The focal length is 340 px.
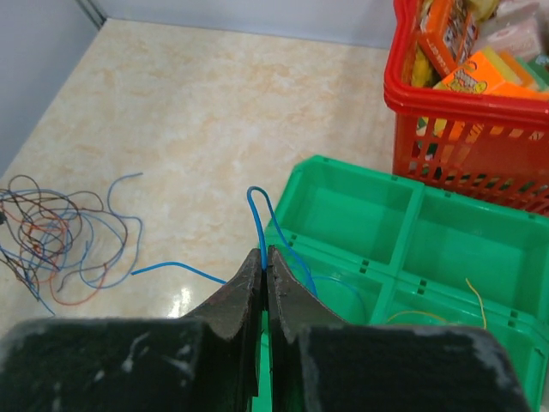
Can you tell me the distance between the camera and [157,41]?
2.337 feet

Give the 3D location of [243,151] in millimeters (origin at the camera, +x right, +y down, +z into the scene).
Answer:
(-53, -96, 566)

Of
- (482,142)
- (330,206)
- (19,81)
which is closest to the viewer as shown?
(482,142)

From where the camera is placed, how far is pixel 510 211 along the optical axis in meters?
0.378

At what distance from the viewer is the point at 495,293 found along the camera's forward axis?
41.8cm

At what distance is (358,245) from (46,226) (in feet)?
1.725

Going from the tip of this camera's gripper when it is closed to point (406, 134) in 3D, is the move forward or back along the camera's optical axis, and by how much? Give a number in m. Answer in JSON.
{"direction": "forward", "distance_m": 0.190}

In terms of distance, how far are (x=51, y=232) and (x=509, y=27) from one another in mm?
748

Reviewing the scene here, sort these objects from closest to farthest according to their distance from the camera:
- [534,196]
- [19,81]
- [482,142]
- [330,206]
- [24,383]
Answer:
1. [24,383]
2. [482,142]
3. [534,196]
4. [330,206]
5. [19,81]

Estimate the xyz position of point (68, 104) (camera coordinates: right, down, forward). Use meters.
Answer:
(-0.426, -0.216, 0.687)

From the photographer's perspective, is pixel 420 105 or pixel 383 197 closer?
pixel 420 105

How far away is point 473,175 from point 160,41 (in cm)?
65.5

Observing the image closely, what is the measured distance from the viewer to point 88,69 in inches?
28.23

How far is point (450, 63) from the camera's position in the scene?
423mm

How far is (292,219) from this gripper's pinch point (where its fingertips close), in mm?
339

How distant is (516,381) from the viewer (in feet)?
0.104

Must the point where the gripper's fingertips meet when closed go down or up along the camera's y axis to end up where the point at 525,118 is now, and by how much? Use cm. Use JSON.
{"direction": "up", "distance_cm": 8.8}

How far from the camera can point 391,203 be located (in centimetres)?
46.0

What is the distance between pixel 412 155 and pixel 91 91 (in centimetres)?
64.4

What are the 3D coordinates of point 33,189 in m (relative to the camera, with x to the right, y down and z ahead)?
(-0.446, -0.036, 0.616)

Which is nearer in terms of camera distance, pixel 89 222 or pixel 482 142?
pixel 482 142

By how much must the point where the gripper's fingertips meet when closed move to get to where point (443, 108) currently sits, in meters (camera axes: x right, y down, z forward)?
(0.139, -0.100, 0.118)

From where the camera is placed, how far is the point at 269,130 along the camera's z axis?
22.56 inches

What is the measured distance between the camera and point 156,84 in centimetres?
66.3

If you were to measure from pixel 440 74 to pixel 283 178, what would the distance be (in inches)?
10.26

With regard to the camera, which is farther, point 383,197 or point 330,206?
point 330,206

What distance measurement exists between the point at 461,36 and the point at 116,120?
1.938 feet
